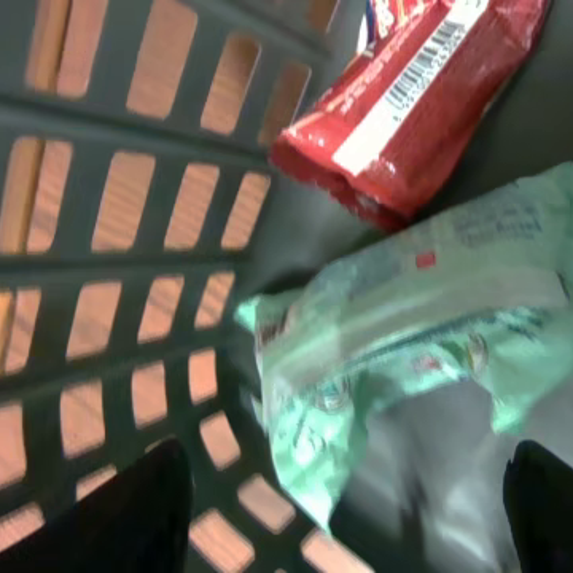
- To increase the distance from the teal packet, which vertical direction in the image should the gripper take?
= down
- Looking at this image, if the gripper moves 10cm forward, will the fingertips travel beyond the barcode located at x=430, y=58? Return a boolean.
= True
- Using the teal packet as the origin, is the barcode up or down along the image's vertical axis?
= up
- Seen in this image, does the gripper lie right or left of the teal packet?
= left
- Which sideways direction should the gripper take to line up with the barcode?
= right
